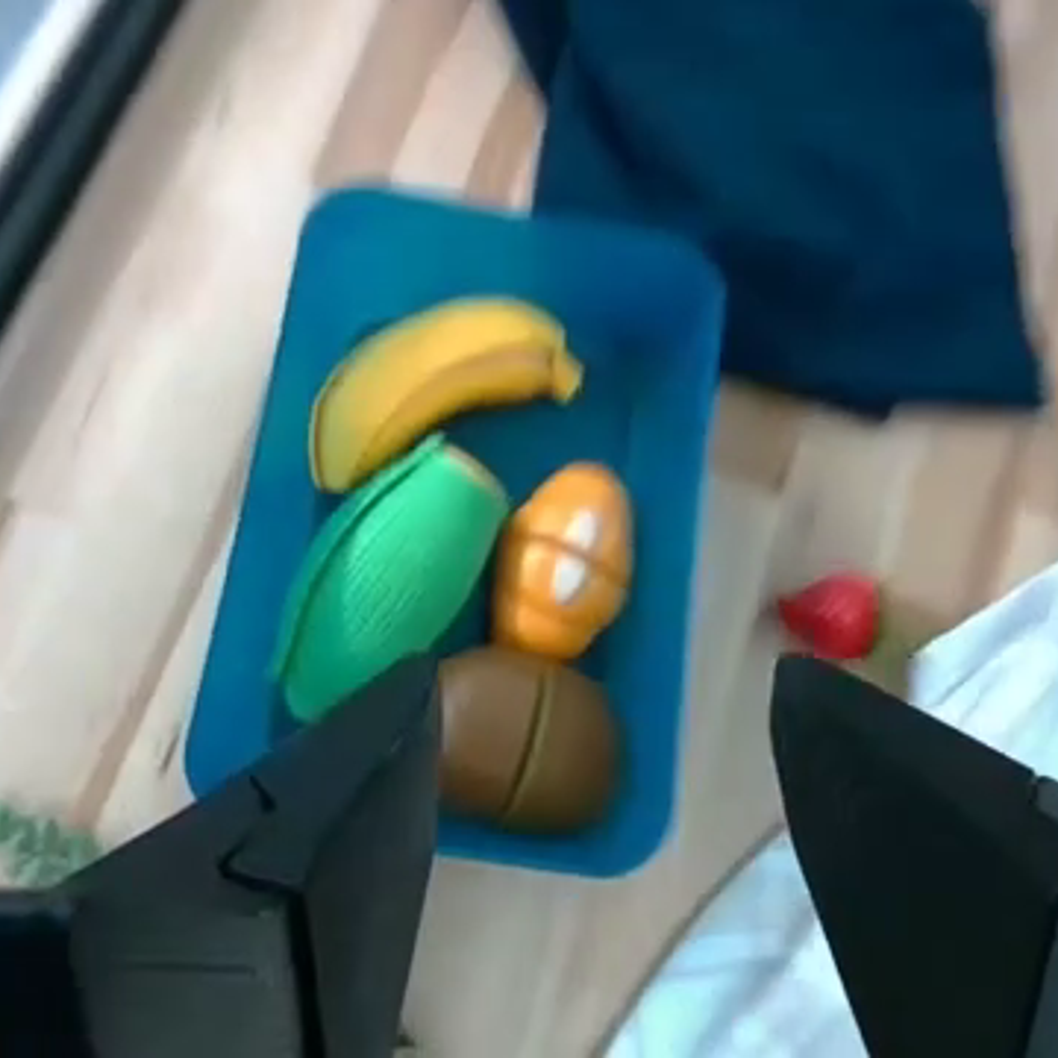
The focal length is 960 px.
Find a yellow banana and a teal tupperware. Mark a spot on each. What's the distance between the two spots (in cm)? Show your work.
Yellow banana: pixel (439, 377), depth ≈ 30.9 cm
Teal tupperware: pixel (556, 357), depth ≈ 33.0 cm
Gap across the image ≈ 4.0 cm
Depth gap = 33.0 - 30.9 = 2.1 cm
Straight-line distance = √(gap across the image² + depth gap²) = √(4.0² + 2.1²) = 4.5 cm
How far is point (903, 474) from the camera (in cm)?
35.9
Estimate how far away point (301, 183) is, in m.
0.355
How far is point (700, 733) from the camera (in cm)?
32.4
